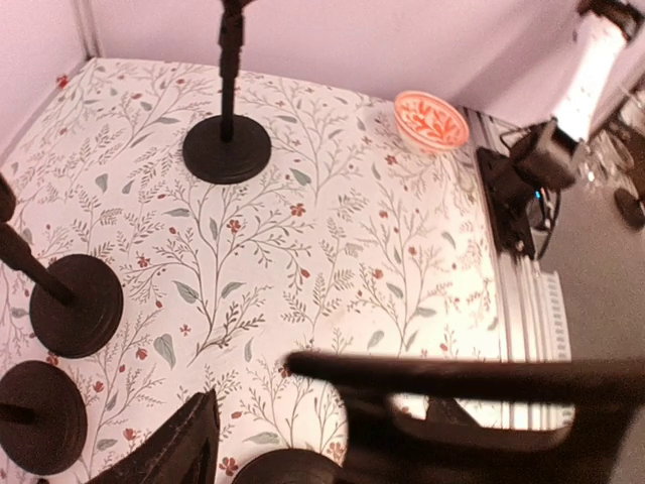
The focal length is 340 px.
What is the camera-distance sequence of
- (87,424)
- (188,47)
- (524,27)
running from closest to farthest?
(87,424) < (524,27) < (188,47)

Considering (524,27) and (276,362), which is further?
(524,27)

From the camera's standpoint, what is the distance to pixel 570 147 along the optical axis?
1.101ft

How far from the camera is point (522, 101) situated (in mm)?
554

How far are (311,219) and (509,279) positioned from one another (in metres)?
0.27

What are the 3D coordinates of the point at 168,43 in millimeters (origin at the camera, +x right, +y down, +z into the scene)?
(-279, -358, 527)

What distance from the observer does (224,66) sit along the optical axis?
12.17 inches

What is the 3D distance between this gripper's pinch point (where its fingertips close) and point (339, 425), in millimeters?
225

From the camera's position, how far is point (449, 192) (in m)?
0.46

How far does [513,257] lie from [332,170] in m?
0.27

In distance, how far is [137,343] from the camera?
28.5 cm

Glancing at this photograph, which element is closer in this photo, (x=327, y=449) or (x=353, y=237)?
(x=327, y=449)

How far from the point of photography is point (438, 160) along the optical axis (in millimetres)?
487

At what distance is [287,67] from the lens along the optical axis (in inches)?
21.67

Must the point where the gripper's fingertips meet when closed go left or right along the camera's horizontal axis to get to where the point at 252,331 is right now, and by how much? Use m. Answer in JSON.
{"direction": "left", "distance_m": 0.064}

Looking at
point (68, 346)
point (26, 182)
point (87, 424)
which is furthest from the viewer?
point (26, 182)

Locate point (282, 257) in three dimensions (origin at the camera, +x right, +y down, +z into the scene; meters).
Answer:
(-0.039, 0.021, 0.361)

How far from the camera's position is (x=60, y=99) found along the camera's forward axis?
428 mm

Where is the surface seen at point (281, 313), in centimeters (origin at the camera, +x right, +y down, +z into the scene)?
(-3.7, 7.4, 32.9)

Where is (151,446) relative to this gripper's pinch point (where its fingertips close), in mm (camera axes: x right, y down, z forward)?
(-38, -5, -32)

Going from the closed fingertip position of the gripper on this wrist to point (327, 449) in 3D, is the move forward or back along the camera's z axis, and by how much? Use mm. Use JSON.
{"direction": "forward", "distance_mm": 176}

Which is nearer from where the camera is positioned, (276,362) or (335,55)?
(276,362)

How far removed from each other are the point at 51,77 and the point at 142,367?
21.43 inches

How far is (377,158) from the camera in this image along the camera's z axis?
46.3cm

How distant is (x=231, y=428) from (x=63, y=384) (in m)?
0.16

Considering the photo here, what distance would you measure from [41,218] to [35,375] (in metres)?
0.19

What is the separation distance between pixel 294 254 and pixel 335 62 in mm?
367
